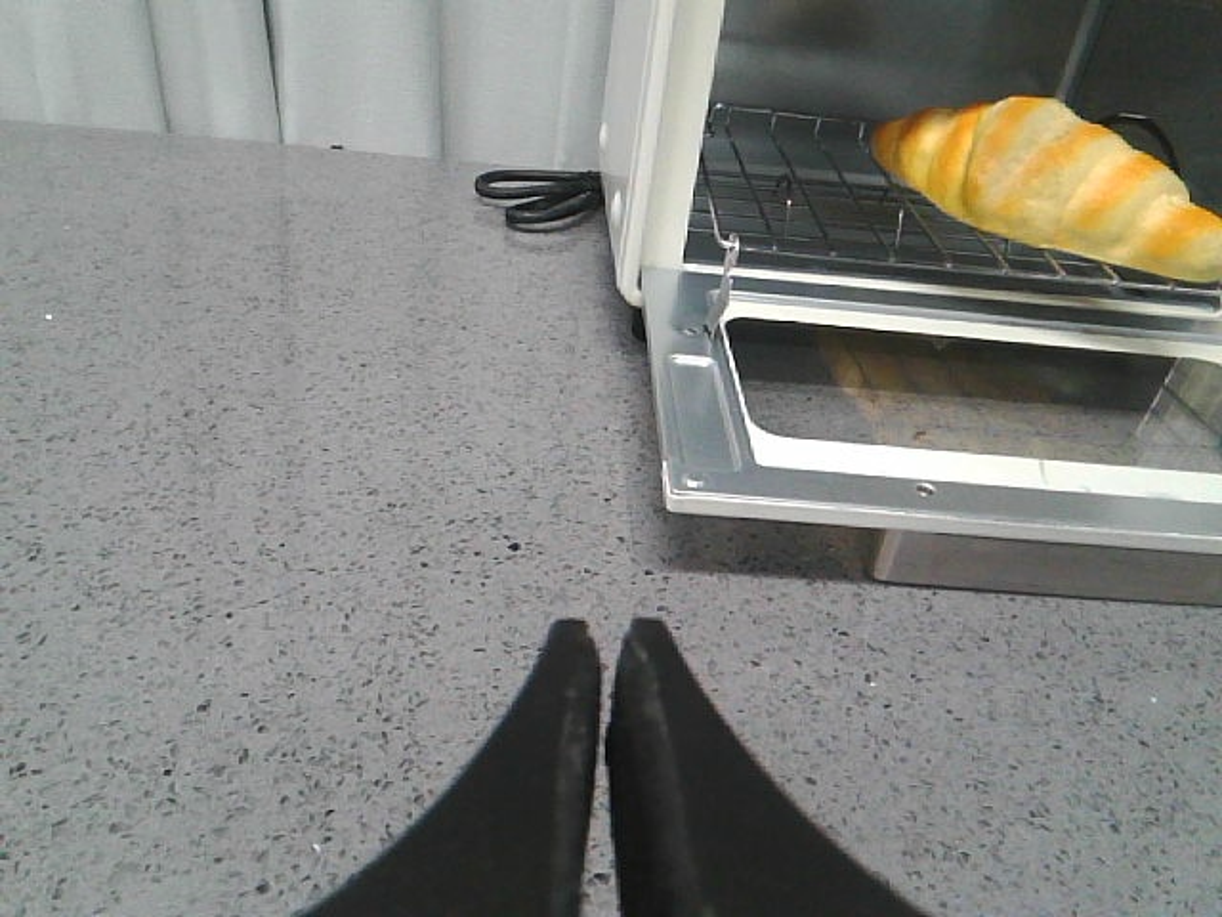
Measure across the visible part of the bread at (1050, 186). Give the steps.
Real size ≈ 5.5 cm
Edge pixels: (1037, 244), (1069, 109)
Apparent size = sqrt((1069 - 1037)^2 + (244 - 109)^2) = 139 px
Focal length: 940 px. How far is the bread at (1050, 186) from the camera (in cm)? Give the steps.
Depth = focal length * real size / apparent size = 940 * 5.5 / 139 = 37.2 cm
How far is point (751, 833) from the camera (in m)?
0.070
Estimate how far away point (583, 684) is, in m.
0.093
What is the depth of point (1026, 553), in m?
0.307
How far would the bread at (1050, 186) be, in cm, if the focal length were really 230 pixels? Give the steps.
Depth = focal length * real size / apparent size = 230 * 5.5 / 139 = 9.1 cm
